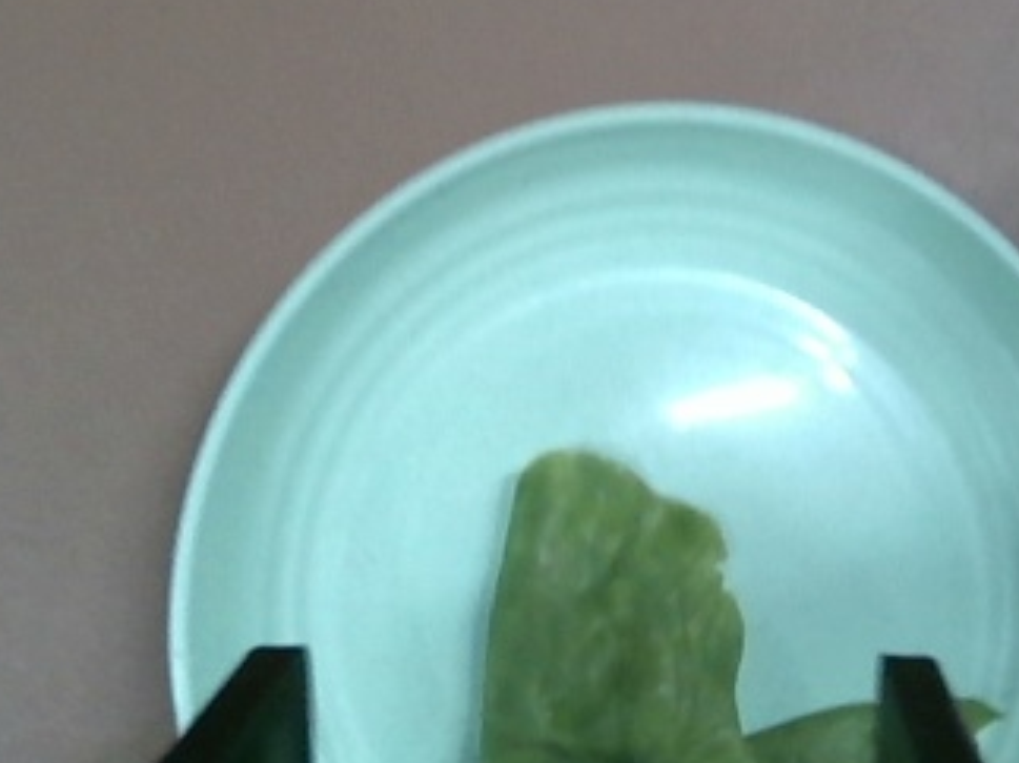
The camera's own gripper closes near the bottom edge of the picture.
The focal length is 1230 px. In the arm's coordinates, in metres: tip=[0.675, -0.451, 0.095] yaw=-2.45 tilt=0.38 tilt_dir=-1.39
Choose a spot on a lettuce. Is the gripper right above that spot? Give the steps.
Lettuce: at (597, 720)
Going straight down, the gripper lands at: (541, 685)
Error right in the image: about 0.010 m
Error up in the image: about -0.007 m
Image right, in the arm's axes = (cos(yaw), sin(yaw)) = (cos(-2.45), sin(-2.45)) = (-0.770, -0.638)
Image up, in the arm's axes = (-sin(yaw), cos(yaw)) = (0.638, -0.770)
Move = error right * image right + error up * image up = 0.010 * (-0.770, -0.638) + (-0.007) * (0.638, -0.770) = (-0.012, -0.001) m
Goal = tip + move = (0.675, -0.451) + (-0.012, -0.001) = (0.663, -0.452) m
Distance to move = sqrt((-0.012)^2 + (-0.001)^2) = 0.012 m
Lined up (within 0.02 m)? 0.012 < 0.02, so yes
